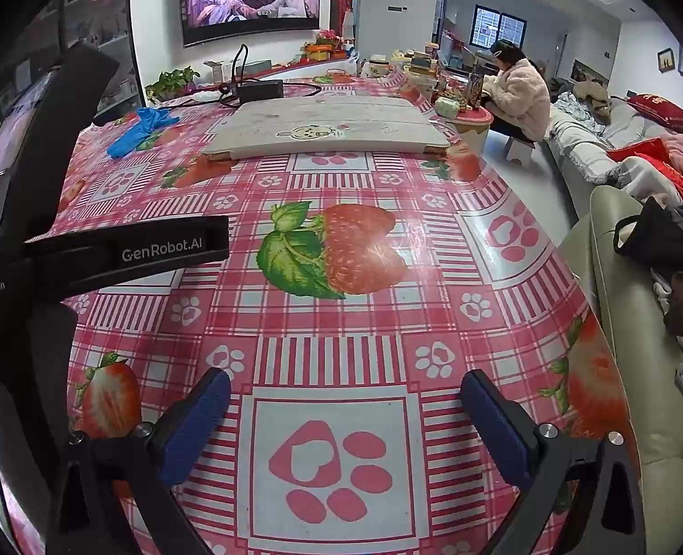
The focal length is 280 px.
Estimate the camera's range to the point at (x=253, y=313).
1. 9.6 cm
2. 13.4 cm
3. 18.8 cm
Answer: 2
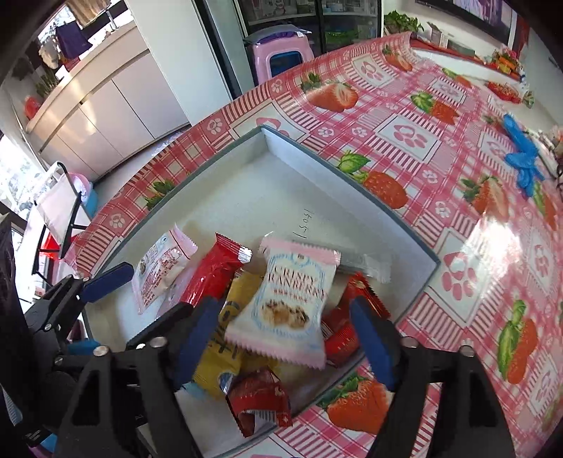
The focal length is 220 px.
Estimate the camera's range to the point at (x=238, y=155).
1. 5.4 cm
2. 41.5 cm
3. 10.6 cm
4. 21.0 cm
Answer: 4
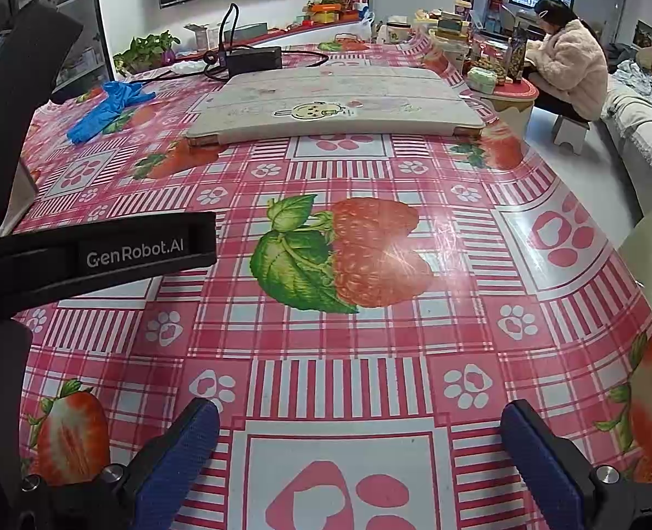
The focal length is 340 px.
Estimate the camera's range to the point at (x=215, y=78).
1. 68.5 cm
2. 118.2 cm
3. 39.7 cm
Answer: 3
